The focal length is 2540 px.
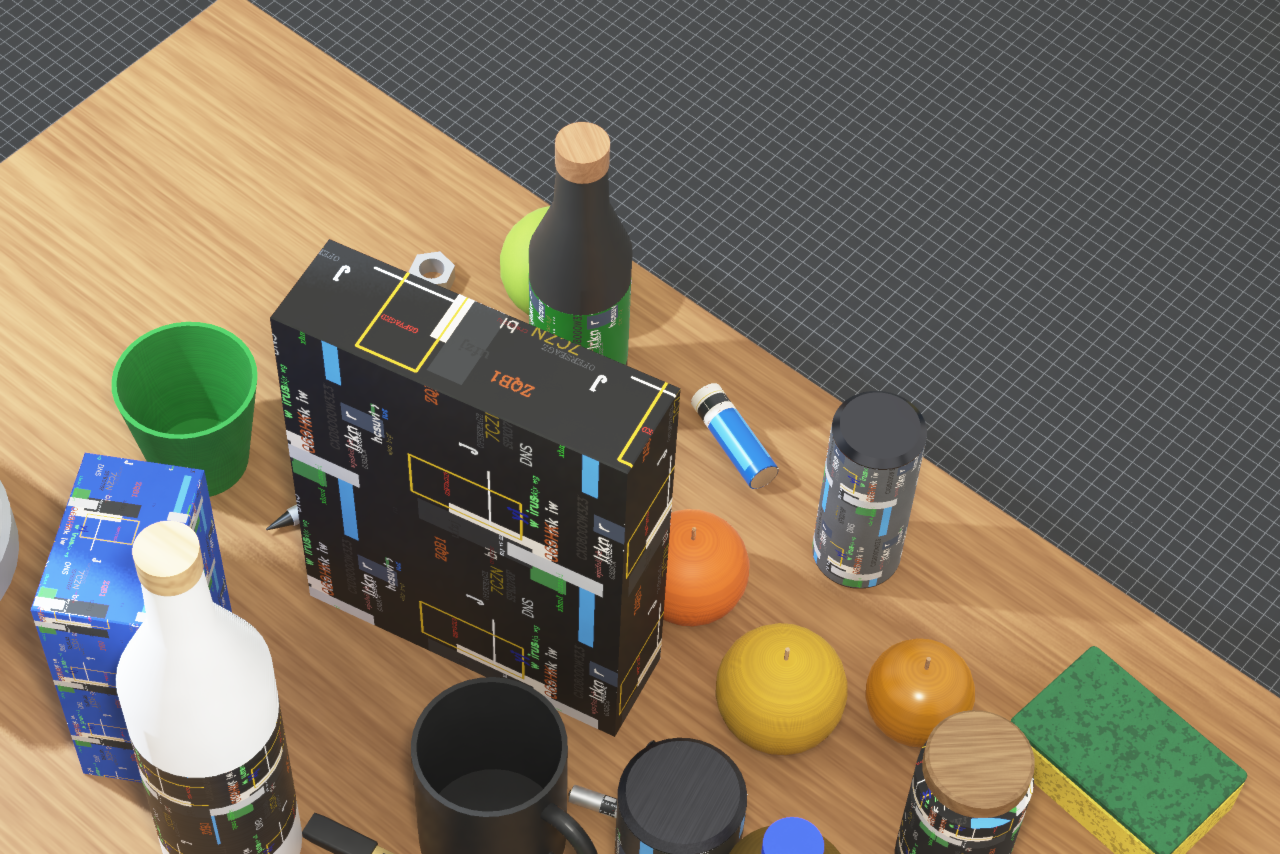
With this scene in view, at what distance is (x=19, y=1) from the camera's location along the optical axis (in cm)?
268.7

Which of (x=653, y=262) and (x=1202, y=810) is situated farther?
(x=653, y=262)

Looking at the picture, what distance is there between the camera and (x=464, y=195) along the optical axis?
1665 millimetres

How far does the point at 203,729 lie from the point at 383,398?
0.187 metres

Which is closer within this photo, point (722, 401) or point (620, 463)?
point (620, 463)

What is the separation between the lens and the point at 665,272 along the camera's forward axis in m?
2.503

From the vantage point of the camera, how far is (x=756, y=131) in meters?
2.613

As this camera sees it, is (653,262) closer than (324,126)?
No

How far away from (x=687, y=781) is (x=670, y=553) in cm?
18.6

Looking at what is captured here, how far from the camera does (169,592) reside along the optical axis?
3.776ft

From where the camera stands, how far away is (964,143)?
261.3cm

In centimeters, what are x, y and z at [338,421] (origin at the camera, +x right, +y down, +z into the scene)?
(-15.6, -0.3, 131.3)

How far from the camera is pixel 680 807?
1.280 metres

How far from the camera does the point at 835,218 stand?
2.550 m

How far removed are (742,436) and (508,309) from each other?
0.183 m

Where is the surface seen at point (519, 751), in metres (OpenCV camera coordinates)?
(-0.066, 0.179, 1.397)

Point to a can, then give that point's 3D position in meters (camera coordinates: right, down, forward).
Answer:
(868, 488), at (0.127, 0.034, 1.409)

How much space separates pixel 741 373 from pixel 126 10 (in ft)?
4.320

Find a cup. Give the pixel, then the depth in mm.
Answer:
(190,399), 1539 mm
